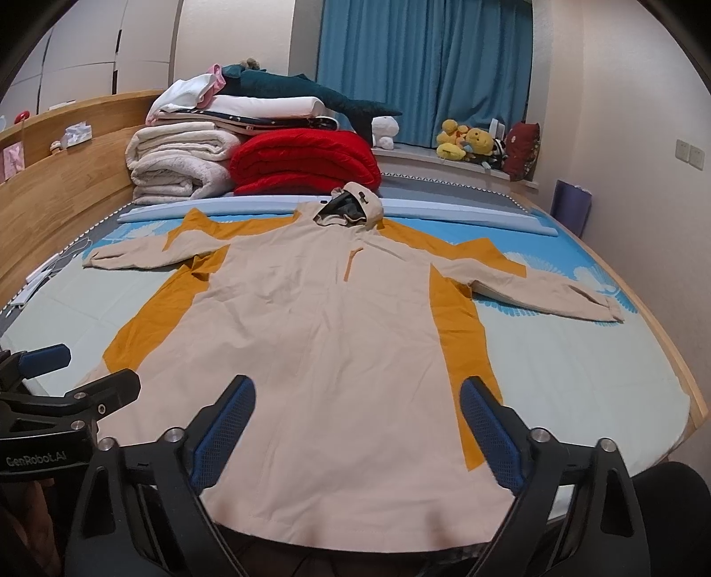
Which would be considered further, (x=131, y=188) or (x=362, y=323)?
(x=131, y=188)

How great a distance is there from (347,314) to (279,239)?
30.9cm

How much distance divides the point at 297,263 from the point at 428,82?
1889mm

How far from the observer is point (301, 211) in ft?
2.33

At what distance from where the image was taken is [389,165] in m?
1.32

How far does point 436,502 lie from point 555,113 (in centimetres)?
173.1

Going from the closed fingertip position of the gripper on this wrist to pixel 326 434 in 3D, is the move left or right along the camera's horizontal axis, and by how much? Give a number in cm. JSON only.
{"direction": "left", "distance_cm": 3.2}

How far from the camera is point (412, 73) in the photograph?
4.740ft

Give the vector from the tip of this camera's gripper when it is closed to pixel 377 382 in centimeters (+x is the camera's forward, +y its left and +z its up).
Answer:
(19.8, -2.6, -6.2)

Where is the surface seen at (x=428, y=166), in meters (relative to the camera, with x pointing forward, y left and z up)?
(1.295, -0.382, 0.715)

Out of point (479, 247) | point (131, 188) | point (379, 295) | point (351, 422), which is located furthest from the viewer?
point (131, 188)

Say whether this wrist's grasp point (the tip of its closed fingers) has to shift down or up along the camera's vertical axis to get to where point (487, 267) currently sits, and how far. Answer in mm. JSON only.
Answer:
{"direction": "up", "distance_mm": 112}

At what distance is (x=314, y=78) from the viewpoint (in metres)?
1.50

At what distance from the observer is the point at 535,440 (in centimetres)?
6.6

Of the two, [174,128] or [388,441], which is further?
[174,128]

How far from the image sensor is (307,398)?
11.85 inches

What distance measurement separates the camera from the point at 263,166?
868 millimetres

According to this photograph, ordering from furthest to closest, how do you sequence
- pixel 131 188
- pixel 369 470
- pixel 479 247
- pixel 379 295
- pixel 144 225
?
1. pixel 131 188
2. pixel 144 225
3. pixel 479 247
4. pixel 379 295
5. pixel 369 470

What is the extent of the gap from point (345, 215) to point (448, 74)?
1726mm

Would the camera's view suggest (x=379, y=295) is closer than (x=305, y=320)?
No

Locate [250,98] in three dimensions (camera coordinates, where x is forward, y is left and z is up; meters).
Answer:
(0.835, 0.430, 0.830)

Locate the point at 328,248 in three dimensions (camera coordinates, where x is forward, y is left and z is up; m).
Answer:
(0.605, 0.062, 0.120)

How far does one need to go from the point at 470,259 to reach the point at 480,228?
350 mm

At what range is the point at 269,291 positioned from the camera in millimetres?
449

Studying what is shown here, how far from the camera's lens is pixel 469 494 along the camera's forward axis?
0.691ft

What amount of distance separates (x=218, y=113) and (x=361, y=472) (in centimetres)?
121.8

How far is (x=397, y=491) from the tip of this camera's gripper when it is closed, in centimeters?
17.7
